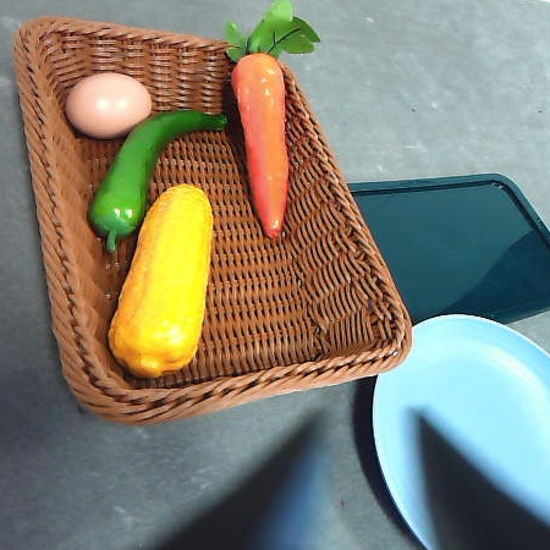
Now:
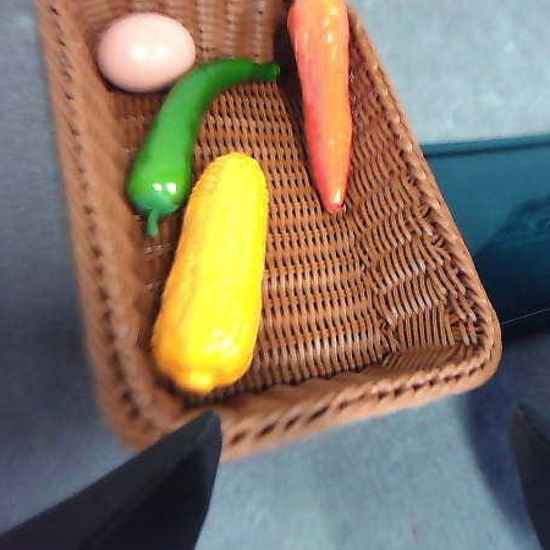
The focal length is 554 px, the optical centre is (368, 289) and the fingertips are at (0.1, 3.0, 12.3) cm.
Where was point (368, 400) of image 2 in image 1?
[293, 377]
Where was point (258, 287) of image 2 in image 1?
[203, 291]
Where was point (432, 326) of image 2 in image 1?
[356, 328]
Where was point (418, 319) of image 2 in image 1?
[345, 323]
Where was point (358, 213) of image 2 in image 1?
[295, 237]
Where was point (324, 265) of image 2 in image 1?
[264, 280]
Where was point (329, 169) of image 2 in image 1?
[268, 200]
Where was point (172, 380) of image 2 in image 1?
[126, 365]
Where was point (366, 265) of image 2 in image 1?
[301, 281]
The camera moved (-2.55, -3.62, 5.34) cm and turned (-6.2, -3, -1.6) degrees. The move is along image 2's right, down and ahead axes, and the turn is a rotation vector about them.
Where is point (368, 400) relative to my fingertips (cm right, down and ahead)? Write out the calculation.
Match in image 1: (293, 377)
Lens distortion: small
Without the rotation = (293, 377) rotated by (6.2, 3, 1.6) degrees = (321, 314)
Shift in y = 314 - 400 = -86 px
Pixels from centre = 314 - 289 = 25 px
Depth = (focal length * move down - pixels from centre * move ahead) / shift = (554 * (-3.62) - 25 * 5.34) / (-86) = (-2005.48 - 133.5) / (-86) = -2138.98 / (-86) = 24.9 cm
Right of the camera = (x - centre x) * depth / focal length = (368 - 368) * 24.9 / 554 = 0.0 cm
Down from the camera = (y - centre y) * depth / focal length = (400 - 289) * 24.9 / 554 = 5.0 cm
From the fingertips = (right, down, depth) - fingertips = (0.0, 5.0, 24.9) - (0.1, 3.0, 12.3) = (-0.1, 2.0, 12.6) cm
Between the fingers? no
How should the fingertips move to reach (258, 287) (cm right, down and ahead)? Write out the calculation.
Match in image 1: (203, 291)
Lens distortion: small
Without the rotation = (203, 291) rotated by (6.2, 3, 1.6) degrees = (234, 227)
Shift in y = 227 - 287 = -60 px
Pixels from centre = 227 - 289 = -62 px
Depth = (focal length * move down - pixels from centre * move ahead) / shift = (554 * (-3.62) - (-62) * 5.34) / (-60) = (-2005.48 - (-331.08)) / (-60) = -1674.4 / (-60) = 27.9 cm
Right of the camera = (x - centre x) * depth / focal length = (258 - 368) * 27.9 / 554 = -5.5 cm
Down from the camera = (y - centre y) * depth / focal length = (287 - 289) * 27.9 / 554 = -0.1 cm
From the fingertips = (right, down, depth) - fingertips = (-5.5, -0.1, 27.9) - (0.1, 3.0, 12.3) = (-5.6, -3.1, 15.6) cm
Between the fingers? no
